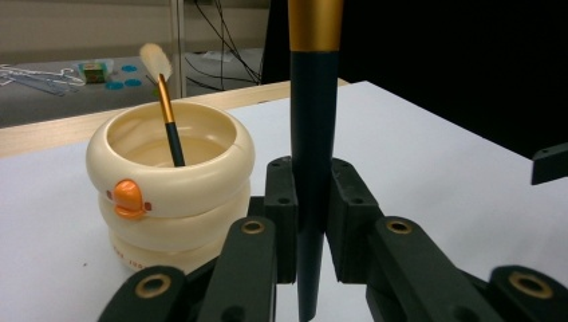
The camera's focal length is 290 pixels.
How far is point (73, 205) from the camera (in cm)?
24.8
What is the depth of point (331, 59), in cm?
6.7
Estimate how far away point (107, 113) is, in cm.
41.4
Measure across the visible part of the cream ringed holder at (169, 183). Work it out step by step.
Physical span ≈ 9.5 cm
Edge pixels: (91, 181), (249, 189)
Apparent span = √((249 - 91)² + (189 - 181)²) = 158 px
